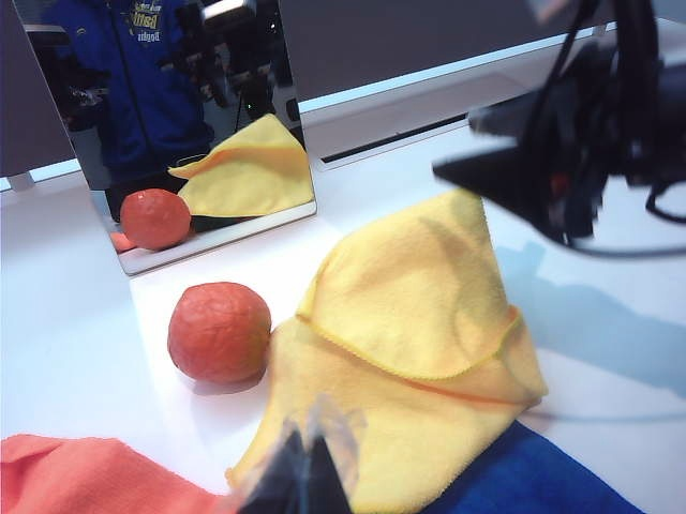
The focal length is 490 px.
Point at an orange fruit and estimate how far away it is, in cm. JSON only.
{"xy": [220, 326], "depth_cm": 31.6}
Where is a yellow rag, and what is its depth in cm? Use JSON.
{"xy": [405, 331], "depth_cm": 31.2}
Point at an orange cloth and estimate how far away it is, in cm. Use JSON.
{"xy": [91, 475], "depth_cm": 25.6}
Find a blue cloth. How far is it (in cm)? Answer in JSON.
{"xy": [522, 475], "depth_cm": 28.5}
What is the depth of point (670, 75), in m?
0.229
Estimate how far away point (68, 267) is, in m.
0.453
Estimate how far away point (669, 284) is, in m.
0.437
